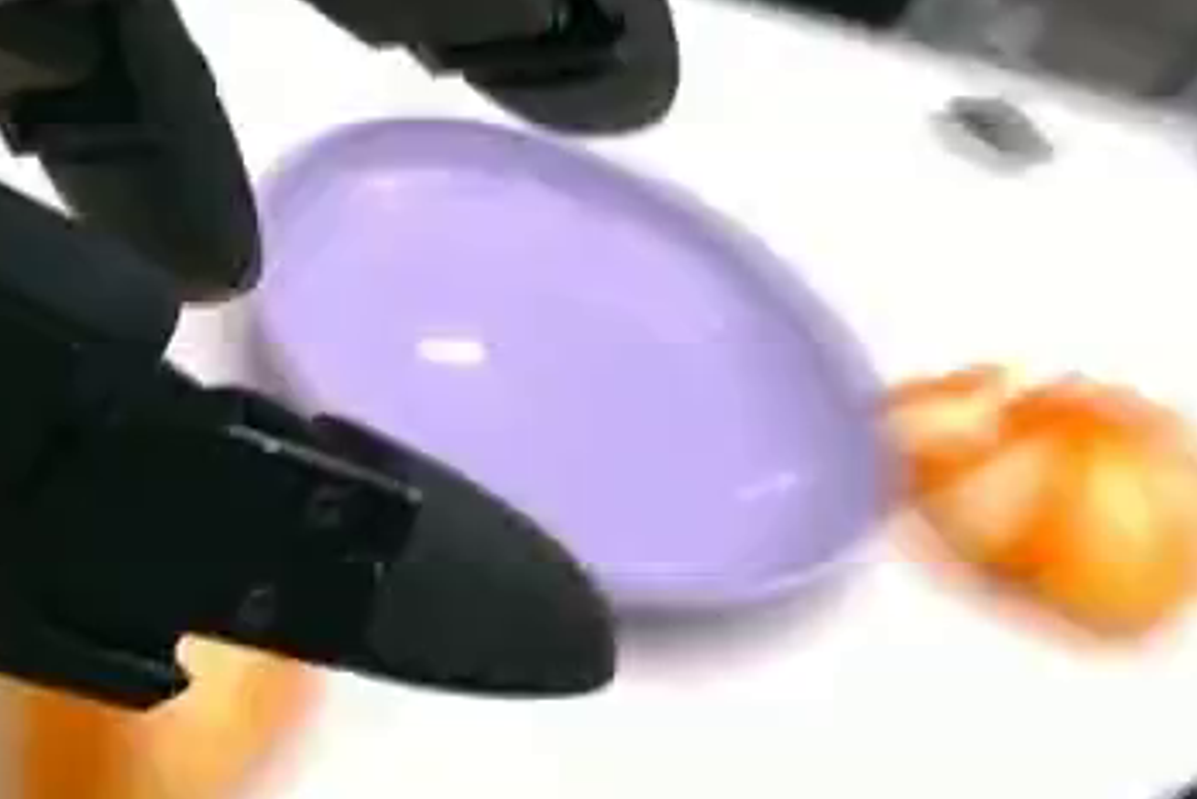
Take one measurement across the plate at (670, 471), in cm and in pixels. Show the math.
True span ~ 19.5 cm
Edge pixels: (279, 161), (866, 536)
Span in the image = sqrt((866 - 279)**2 + (536 - 161)**2) = 697 px
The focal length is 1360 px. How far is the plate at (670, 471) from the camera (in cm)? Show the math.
Distance = focal length * true span / span in the image = 1360 * 19.5 / 697 = 38.0 cm
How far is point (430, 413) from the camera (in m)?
0.38
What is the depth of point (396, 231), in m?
0.43
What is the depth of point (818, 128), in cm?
63.0
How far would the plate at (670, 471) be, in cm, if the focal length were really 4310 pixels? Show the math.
Distance = focal length * true span / span in the image = 4310 * 19.5 / 697 = 120.6 cm
